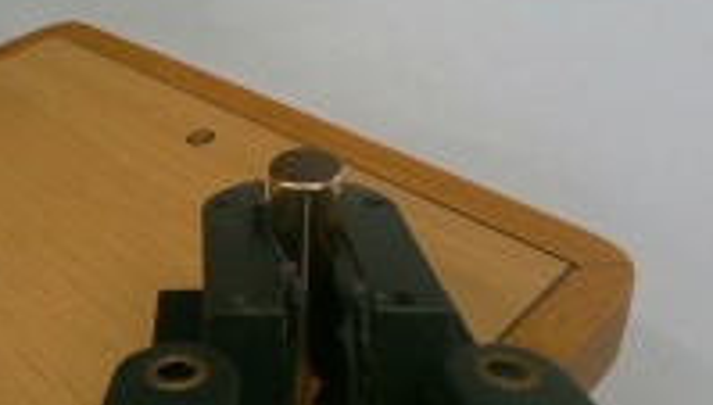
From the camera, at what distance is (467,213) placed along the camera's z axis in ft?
0.48

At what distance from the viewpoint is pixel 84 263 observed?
0.13 m

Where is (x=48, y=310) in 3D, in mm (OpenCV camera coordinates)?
(-49, 17, 118)

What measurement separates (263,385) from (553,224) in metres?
0.08

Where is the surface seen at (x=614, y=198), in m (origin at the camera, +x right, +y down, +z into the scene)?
(0.064, -0.001, 0.212)

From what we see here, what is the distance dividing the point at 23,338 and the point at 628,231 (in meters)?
0.15

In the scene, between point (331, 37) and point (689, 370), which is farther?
point (331, 37)

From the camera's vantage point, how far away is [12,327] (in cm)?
11.4

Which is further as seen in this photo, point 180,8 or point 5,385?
point 180,8

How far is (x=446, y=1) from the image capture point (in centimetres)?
26.1

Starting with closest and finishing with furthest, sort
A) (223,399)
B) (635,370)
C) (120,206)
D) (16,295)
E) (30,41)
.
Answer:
1. (223,399)
2. (16,295)
3. (120,206)
4. (635,370)
5. (30,41)

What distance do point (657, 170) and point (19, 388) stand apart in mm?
174

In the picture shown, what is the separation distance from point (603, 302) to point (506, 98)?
4.66 inches

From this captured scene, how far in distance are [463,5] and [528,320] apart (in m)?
0.16

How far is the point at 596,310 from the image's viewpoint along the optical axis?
0.12 meters

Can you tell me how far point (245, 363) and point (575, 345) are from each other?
2.31 inches

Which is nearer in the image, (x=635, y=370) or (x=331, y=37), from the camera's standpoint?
(x=635, y=370)

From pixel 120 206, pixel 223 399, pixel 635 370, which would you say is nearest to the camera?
pixel 223 399

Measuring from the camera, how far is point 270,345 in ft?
0.24

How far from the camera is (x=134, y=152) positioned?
16.8 cm

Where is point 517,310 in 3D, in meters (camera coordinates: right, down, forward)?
(0.023, 0.016, 0.121)

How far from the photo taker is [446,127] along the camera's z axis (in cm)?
22.5

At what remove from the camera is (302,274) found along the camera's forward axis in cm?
8.9
